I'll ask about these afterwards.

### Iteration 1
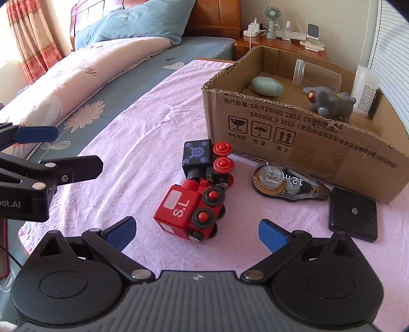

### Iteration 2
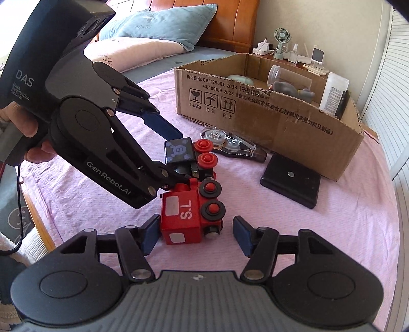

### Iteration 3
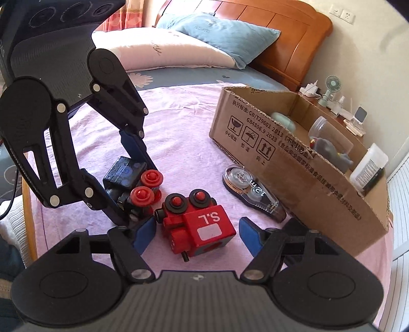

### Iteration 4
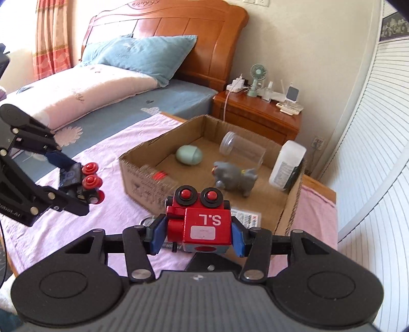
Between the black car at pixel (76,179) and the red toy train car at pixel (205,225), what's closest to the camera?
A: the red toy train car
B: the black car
A

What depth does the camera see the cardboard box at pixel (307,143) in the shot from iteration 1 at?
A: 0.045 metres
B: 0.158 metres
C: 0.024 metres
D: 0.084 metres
B

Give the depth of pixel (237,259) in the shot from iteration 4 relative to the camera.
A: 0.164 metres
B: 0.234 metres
B

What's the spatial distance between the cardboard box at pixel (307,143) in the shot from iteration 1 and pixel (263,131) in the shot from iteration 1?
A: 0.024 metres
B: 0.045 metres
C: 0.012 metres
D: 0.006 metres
B

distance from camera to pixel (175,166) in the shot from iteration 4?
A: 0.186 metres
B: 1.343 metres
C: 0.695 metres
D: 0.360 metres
D

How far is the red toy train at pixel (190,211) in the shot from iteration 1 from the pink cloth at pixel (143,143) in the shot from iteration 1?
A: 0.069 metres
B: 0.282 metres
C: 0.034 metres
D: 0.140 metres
D

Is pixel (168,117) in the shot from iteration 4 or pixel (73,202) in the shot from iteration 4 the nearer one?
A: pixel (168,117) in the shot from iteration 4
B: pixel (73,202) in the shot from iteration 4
B

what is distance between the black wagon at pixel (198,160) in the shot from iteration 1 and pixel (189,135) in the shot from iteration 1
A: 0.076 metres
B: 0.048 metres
A

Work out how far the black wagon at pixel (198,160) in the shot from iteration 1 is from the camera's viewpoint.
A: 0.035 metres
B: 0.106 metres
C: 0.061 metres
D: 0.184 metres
D

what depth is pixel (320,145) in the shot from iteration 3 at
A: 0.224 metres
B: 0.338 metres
A

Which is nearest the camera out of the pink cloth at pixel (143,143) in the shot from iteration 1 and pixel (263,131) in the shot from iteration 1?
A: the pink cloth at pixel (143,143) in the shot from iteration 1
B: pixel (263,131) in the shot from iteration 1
B

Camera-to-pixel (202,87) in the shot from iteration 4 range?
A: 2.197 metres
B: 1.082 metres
B

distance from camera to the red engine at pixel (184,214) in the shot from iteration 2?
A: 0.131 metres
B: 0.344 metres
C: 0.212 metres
A

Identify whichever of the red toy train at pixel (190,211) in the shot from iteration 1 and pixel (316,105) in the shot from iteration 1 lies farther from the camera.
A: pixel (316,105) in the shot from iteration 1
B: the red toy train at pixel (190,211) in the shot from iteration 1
A

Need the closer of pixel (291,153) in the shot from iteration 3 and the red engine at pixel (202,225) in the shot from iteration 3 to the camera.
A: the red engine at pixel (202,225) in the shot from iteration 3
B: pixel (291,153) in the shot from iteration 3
A

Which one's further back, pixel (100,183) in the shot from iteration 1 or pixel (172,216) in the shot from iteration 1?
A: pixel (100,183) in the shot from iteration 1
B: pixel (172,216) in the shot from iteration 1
A

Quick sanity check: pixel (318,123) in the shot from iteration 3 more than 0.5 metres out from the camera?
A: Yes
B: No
B

